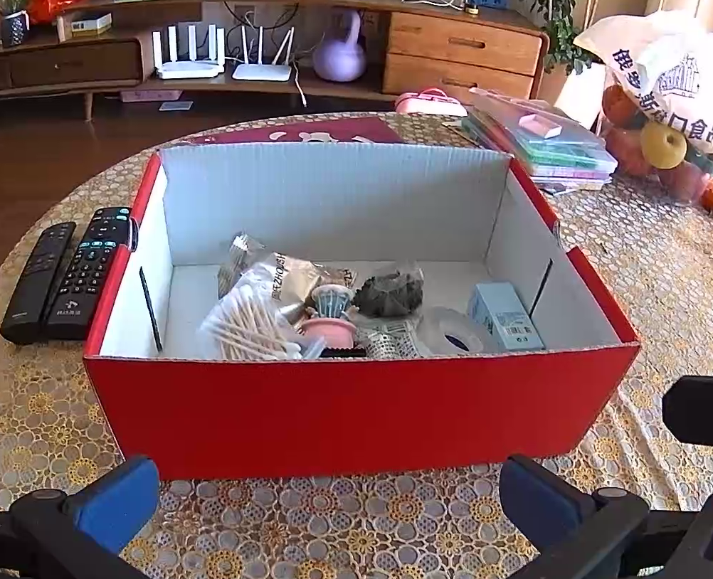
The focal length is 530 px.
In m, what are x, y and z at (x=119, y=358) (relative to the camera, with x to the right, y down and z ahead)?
(-0.103, 0.029, 0.214)

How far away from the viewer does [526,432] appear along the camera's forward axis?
0.293 metres

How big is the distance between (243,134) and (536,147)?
1.139 feet

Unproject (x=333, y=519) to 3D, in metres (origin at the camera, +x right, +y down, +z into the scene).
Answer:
(-0.012, 0.129, 0.281)

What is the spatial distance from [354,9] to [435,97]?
411 millimetres

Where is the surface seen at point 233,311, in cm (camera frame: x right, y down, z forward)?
(-7.7, 1.3, 32.9)

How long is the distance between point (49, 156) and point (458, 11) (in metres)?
1.488

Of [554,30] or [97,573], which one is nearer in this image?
[97,573]

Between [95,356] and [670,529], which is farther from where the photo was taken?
[95,356]

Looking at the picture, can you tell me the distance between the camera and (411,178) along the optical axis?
0.413 m

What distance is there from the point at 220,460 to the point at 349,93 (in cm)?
163.9

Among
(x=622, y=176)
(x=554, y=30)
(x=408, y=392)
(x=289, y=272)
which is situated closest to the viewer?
(x=408, y=392)

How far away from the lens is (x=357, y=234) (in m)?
0.440

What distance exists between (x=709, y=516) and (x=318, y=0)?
5.889 feet

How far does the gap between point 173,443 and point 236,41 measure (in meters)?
1.902

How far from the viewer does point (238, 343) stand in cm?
31.4

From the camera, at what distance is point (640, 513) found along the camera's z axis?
3.20 inches

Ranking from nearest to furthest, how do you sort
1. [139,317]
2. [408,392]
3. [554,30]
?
[408,392] < [139,317] < [554,30]

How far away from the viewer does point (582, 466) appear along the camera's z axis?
1.051 feet

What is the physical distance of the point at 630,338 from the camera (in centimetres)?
26.4

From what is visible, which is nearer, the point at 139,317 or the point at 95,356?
the point at 95,356

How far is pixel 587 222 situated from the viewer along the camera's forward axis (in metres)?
0.569

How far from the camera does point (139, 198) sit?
0.318 meters
